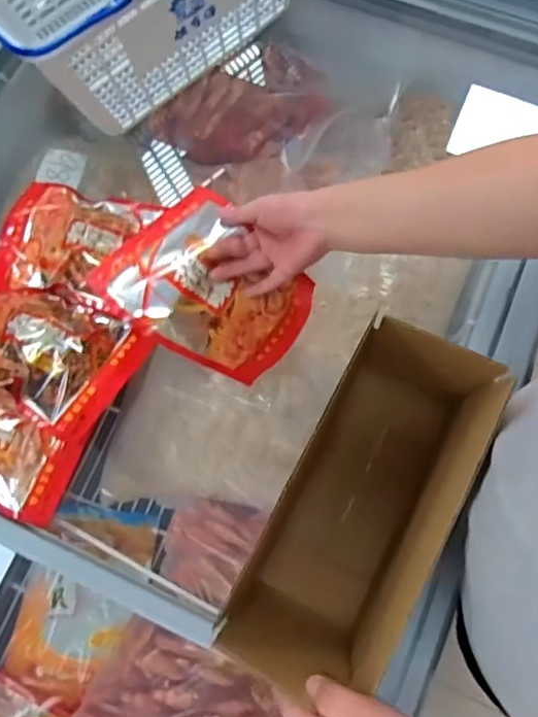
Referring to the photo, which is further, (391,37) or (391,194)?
(391,37)

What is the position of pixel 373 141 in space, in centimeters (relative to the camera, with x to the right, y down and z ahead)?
(17.3, -35.8, 90.7)

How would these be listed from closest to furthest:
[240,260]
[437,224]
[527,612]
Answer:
[527,612], [437,224], [240,260]

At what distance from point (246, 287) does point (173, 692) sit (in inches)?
19.70

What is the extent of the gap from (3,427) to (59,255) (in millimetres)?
219

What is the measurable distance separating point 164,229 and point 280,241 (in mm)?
152

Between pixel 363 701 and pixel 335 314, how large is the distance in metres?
0.512

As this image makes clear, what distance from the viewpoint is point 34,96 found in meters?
0.964

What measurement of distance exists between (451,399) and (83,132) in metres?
0.780

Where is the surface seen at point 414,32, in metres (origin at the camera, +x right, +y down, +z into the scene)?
(0.238, -0.531, 0.873)

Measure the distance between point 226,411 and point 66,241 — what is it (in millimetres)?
319

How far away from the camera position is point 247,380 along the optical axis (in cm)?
72.7

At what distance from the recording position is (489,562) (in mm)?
398

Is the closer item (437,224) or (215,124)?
(437,224)

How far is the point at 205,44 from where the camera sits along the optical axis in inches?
31.65

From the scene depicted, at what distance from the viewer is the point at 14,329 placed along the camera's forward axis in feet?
2.384

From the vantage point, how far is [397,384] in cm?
68.3

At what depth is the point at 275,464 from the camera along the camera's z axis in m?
0.860

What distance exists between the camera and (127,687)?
79.5cm

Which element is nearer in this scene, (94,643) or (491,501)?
(491,501)

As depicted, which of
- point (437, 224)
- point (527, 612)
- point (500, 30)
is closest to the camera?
point (527, 612)

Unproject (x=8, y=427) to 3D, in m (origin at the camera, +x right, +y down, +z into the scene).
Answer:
(-0.307, 0.078, 0.735)

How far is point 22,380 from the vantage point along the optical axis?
28.73 inches
